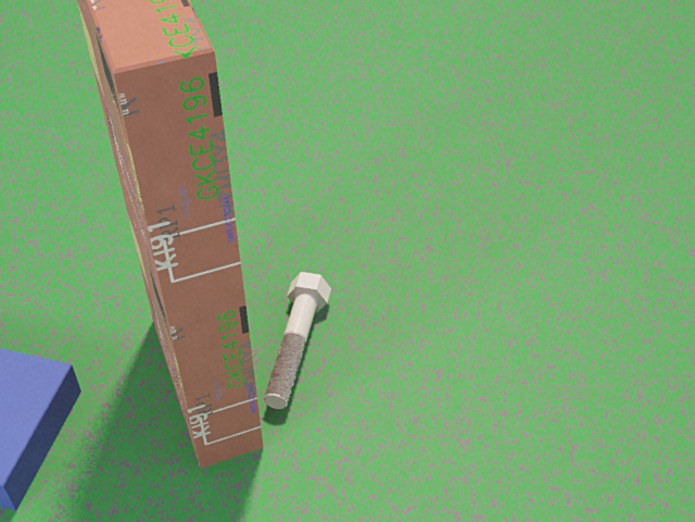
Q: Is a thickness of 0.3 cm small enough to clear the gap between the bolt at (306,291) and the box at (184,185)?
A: Yes.
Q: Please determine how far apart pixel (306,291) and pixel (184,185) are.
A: 15.4 cm.
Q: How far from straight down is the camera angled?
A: 42 degrees.
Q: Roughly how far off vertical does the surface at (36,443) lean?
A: 0 degrees.
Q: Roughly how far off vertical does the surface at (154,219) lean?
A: 0 degrees.
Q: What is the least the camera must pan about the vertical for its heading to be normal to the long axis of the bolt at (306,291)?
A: 78 degrees.
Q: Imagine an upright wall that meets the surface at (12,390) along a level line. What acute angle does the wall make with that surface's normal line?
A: 0 degrees.
